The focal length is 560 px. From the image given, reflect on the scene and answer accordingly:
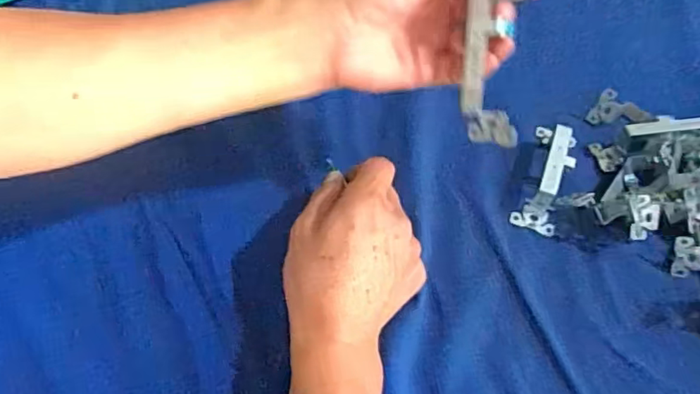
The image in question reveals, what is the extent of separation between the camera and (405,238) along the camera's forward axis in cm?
35.3

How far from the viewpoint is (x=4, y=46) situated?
0.284 meters

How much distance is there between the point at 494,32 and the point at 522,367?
21.6 cm

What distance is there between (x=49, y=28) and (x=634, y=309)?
0.405 m

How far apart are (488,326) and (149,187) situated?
0.280 meters

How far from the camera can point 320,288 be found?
0.334 metres

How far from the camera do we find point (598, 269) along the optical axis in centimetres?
41.0

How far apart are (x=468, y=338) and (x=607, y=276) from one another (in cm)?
11.3

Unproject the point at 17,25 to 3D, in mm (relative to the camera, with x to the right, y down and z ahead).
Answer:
(-171, -88, 290)

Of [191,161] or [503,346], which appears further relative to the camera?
[191,161]

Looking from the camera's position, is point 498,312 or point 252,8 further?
point 498,312

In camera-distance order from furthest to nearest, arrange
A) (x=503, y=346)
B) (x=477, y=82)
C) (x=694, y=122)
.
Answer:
(x=694, y=122) > (x=503, y=346) > (x=477, y=82)

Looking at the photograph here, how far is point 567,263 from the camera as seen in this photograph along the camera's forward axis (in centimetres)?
41.3

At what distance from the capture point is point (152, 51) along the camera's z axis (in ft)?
1.008

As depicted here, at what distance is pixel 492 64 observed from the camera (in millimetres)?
332

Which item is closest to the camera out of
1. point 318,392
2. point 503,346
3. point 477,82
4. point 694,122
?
point 318,392

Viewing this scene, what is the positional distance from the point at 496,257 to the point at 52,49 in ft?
1.030

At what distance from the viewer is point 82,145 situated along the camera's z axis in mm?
312

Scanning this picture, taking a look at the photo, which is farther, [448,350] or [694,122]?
[694,122]

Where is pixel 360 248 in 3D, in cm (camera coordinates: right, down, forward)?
(0.6, 3.1, 33.6)

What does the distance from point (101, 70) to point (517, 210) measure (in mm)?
303

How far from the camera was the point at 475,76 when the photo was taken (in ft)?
1.088

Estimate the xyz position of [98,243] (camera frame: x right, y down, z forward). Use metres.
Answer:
(-0.192, 0.035, 0.429)
